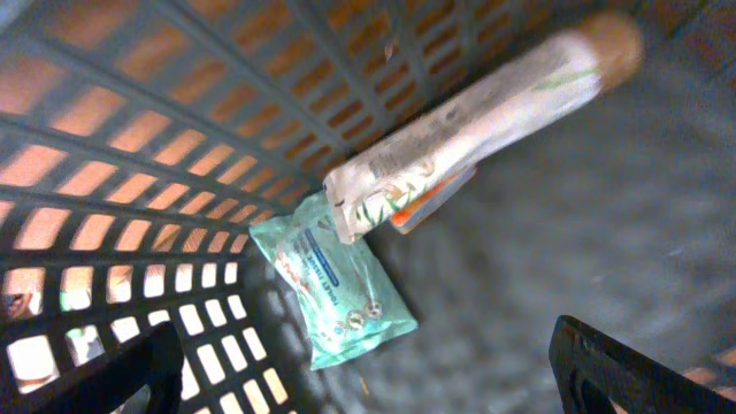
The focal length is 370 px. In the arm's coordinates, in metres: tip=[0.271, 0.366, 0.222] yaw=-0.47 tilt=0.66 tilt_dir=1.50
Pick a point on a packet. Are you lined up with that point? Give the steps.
Packet: at (351, 304)
Where the gripper would land, going straight down: (440, 291)
Gap right in the image ~ -0.060 m
Gap up in the image ~ -0.009 m
Image right, in the arm's axes = (cos(yaw), sin(yaw)) = (cos(-0.47), sin(-0.47)) = (0.892, -0.453)
Image up, in the arm's axes = (-sin(yaw), cos(yaw)) = (0.453, 0.892)
Move = gap right * image right + gap up * image up = -0.060 * (0.892, -0.453) + (-0.009) * (0.453, 0.892) = (-0.058, 0.019) m
Target = tip + move = (0.271, 0.366) + (-0.058, 0.019) = (0.213, 0.385) m
Length of the move = sqrt((-0.058)**2 + 0.019**2) = 0.061 m
Lined up (within 0.02 m)? 0.061 >= 0.02, so no
